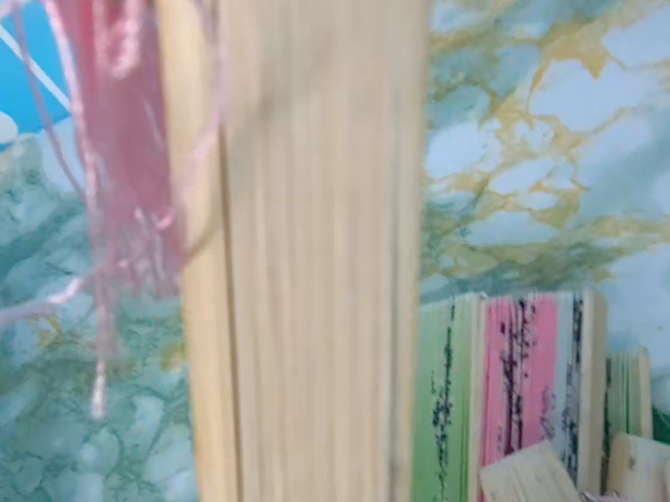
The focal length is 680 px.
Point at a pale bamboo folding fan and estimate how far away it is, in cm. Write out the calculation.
Pixel: (305, 265)
Endpoints: (186, 339), (415, 347)
Size in the image = √((415 − 186)² + (347 − 339)²) = 229 px
Physical size ≈ 2.3 cm
Depth = focal length × physical size / size in the image = 680 × 2.3 / 229 = 6.8 cm
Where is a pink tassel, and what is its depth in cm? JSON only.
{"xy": [101, 0], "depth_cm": 5.7}
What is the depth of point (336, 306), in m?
0.07
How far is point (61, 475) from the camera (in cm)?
30.9
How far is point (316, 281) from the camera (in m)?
0.07
